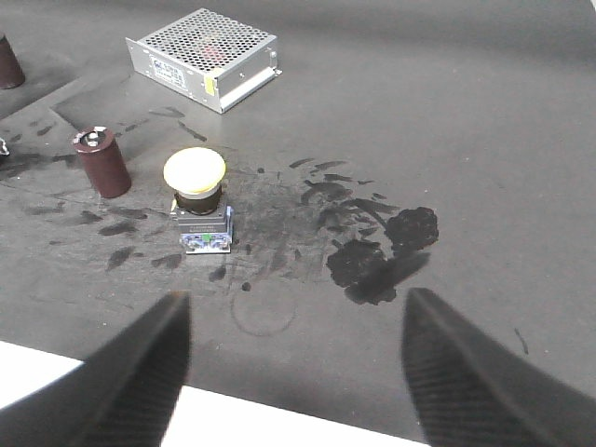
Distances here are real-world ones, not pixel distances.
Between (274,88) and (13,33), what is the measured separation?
33.6cm

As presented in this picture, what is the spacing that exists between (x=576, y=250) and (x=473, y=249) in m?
0.08

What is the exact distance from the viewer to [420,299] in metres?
0.11

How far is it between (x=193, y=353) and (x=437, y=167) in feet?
0.83

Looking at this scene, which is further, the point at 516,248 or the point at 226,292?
the point at 516,248

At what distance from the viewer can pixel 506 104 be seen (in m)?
0.47

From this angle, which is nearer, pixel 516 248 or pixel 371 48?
pixel 516 248

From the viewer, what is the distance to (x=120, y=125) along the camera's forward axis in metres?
0.44

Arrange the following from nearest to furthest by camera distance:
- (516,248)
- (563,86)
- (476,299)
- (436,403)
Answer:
(436,403)
(476,299)
(516,248)
(563,86)

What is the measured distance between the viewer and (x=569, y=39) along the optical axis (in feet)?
1.83

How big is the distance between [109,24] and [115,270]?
38.2cm

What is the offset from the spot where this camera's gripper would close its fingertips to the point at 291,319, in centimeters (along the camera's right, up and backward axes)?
(-0.4, -4.4, -18.4)

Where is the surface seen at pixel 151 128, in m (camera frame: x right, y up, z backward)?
(-0.138, 0.076, -0.439)

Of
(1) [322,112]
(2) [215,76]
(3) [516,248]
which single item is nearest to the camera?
(3) [516,248]

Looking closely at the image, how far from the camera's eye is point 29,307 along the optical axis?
0.31 meters

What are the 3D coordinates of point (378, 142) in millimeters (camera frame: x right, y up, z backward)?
(75, 61, -427)

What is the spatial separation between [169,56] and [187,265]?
231mm

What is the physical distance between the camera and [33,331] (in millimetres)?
298

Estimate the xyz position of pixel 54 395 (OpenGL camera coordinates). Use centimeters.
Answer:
(-3.8, -2.9, -7.2)

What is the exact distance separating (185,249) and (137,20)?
37.9cm

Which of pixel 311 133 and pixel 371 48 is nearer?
pixel 311 133

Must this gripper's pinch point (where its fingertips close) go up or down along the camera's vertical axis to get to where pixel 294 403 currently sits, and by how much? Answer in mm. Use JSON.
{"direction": "down", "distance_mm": 83}

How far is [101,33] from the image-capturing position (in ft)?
1.84

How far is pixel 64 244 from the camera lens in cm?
34.6

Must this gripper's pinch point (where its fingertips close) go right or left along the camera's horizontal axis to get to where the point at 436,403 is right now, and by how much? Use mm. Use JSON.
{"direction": "right", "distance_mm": 29}

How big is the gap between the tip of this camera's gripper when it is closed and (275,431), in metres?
0.14

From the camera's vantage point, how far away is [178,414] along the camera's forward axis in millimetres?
243
